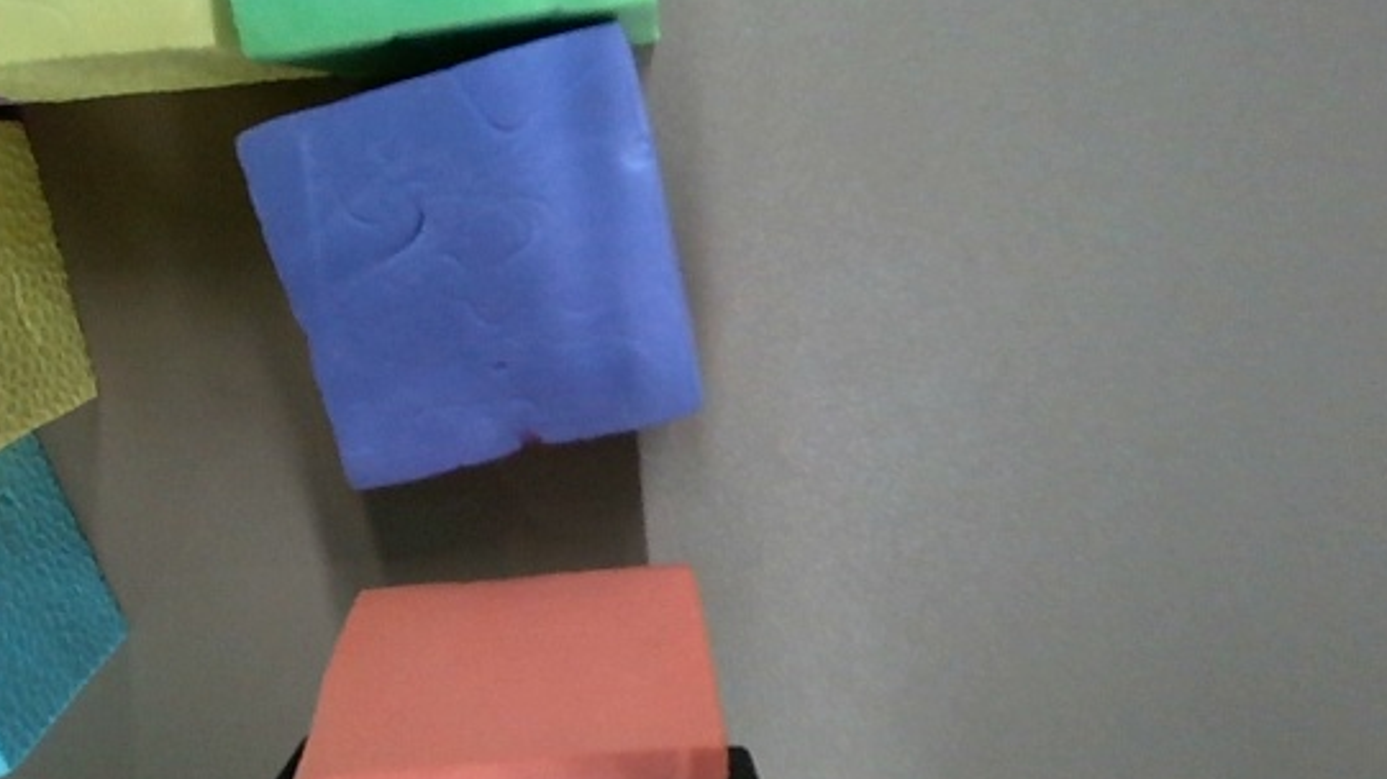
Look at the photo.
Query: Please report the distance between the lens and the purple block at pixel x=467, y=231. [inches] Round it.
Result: 6
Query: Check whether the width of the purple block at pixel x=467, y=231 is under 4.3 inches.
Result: Yes.
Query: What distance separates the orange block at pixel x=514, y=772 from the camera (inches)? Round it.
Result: 5
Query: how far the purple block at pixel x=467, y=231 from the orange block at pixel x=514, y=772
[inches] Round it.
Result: 3
